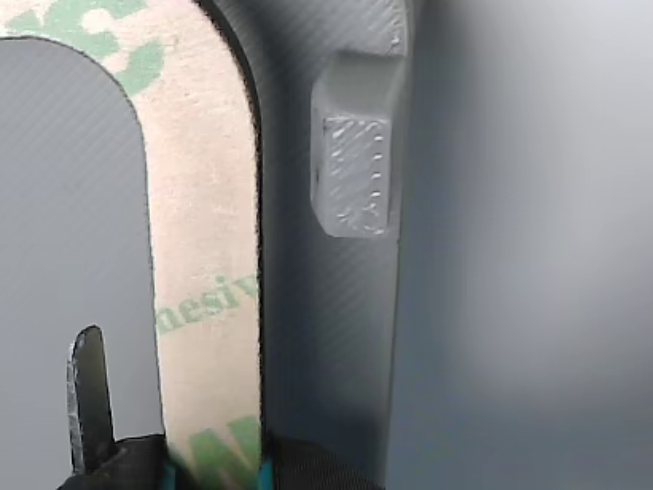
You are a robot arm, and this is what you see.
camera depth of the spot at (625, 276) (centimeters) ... 18
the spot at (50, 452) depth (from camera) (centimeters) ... 16
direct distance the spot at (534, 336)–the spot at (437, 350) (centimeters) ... 2
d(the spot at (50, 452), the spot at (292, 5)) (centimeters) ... 8
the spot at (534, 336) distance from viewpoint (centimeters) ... 19
